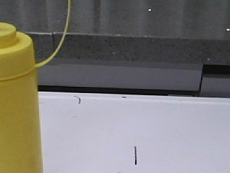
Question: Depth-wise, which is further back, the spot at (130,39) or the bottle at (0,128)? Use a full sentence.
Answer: Depth comparison of the spot at (130,39) and the bottle at (0,128): the farther is the spot at (130,39).

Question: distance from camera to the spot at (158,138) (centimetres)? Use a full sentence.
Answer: The spot at (158,138) appears at a camera distance of 48.5 centimeters.

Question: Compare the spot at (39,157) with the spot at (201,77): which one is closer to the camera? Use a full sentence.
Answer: In the comparison between the spot at (39,157) and the spot at (201,77), the closer to the camera is the spot at (39,157).

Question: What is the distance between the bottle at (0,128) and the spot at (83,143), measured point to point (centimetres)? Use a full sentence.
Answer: Measured point to point, the bottle at (0,128) and the spot at (83,143) are 19.1 centimeters apart.

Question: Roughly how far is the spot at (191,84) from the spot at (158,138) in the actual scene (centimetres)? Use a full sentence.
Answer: Going straight from the spot at (191,84) to the spot at (158,138) covers 14.8 centimeters.

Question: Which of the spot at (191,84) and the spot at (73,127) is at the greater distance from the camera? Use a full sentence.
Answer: Of the pair the spot at (191,84) and the spot at (73,127), the one farther out is the spot at (191,84).

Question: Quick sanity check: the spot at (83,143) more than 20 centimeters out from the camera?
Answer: yes

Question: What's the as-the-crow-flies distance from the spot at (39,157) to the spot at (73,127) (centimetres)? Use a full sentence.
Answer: The spot at (73,127) lies at a distance from the spot at (39,157) of about 17.2 centimeters.

